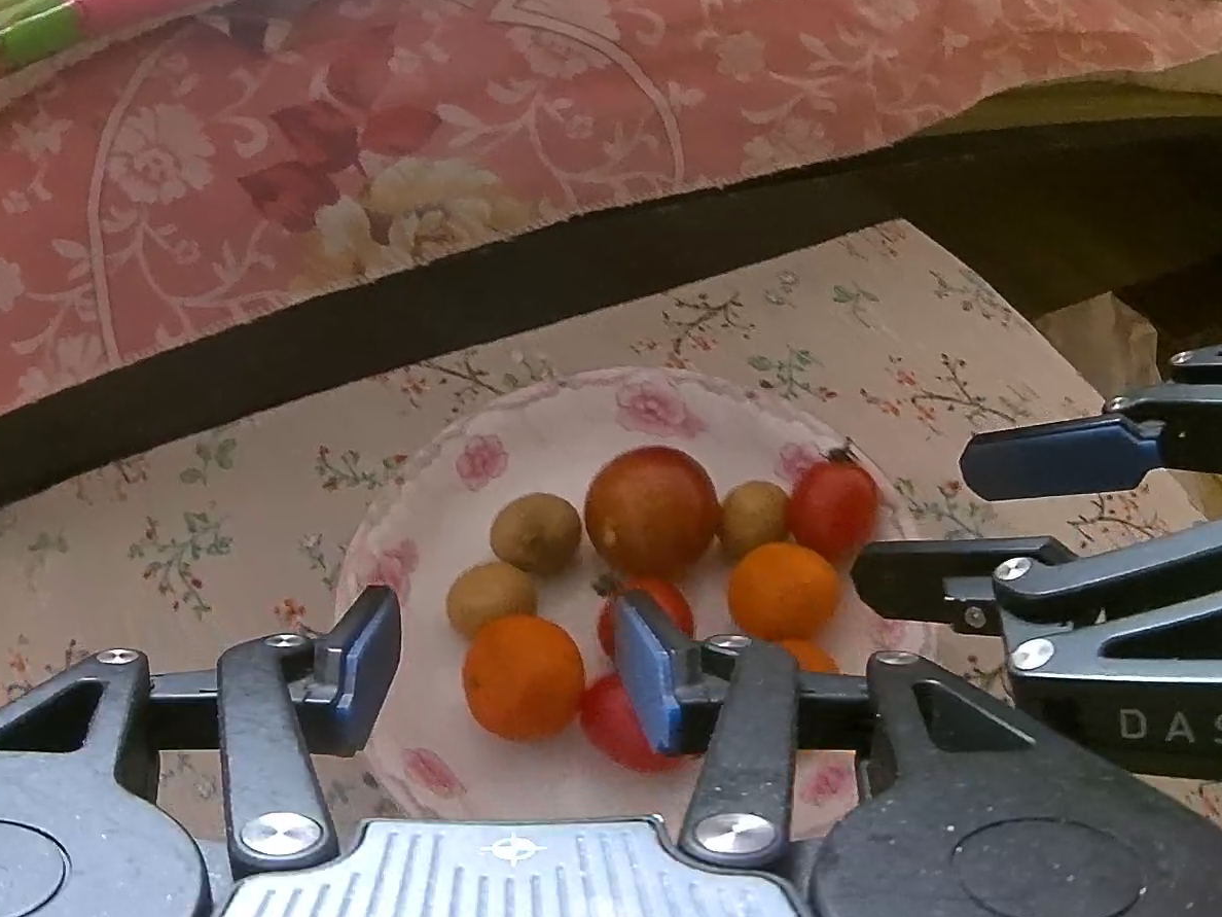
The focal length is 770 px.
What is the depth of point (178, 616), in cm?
26.2
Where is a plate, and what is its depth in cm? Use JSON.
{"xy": [545, 436], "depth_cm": 27.7}
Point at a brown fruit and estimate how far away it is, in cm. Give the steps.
Position in the image: (654, 506)
Endpoints: (584, 504), (719, 517)
Size in the image = sqrt((719 - 584)^2 + (517 - 504)^2) = 136 px
Actual size ≈ 4.3 cm
Distance = focal length * actual size / size in the image = 770 * 4.3 / 136 = 24.3 cm
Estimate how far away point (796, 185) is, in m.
0.332
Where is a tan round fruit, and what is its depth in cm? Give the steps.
Position in the image: (494, 590)
Endpoints: (447, 613), (530, 578)
Size in the image = sqrt((530 - 447)^2 + (613 - 578)^2) = 90 px
Actual size ≈ 2.7 cm
Distance = focal length * actual size / size in the image = 770 * 2.7 / 90 = 23.1 cm
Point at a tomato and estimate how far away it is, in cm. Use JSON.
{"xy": [608, 720], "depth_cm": 19.7}
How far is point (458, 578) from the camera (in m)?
0.233
